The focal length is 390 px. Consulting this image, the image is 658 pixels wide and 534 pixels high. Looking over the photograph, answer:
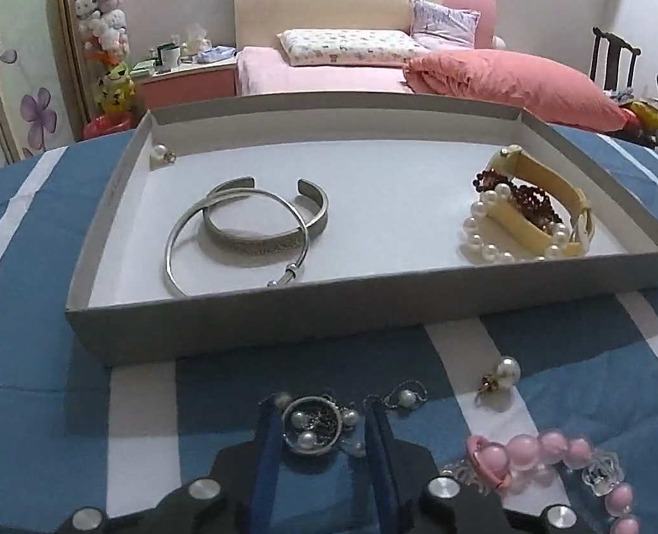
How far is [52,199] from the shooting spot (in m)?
0.234

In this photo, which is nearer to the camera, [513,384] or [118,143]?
[513,384]

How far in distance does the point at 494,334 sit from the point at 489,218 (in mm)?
82

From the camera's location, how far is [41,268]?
180mm

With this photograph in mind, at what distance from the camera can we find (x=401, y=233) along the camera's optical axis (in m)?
0.206

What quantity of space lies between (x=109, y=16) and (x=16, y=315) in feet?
6.308

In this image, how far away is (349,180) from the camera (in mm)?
244

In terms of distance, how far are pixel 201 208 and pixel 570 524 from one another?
19.8cm

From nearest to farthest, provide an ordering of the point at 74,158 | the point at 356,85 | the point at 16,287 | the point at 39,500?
the point at 39,500 → the point at 16,287 → the point at 74,158 → the point at 356,85

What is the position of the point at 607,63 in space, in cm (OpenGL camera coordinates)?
(174.2, 136.9, -177.9)

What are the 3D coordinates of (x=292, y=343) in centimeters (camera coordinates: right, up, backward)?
(-1.4, -3.0, -15.1)

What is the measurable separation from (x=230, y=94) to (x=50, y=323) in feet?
5.831

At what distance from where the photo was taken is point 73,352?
0.141m

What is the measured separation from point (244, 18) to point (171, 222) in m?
1.945

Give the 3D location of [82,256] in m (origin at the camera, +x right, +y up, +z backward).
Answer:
(-0.098, 0.007, -0.135)

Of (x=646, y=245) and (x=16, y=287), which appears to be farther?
(x=646, y=245)

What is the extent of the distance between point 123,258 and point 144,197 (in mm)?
60

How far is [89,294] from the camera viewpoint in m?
0.135

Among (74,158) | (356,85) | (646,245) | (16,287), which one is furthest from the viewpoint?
(356,85)

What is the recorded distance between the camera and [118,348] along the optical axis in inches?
5.10

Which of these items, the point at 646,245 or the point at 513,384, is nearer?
the point at 513,384

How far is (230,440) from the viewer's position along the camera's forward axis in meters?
0.120

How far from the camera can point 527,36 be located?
2041 mm
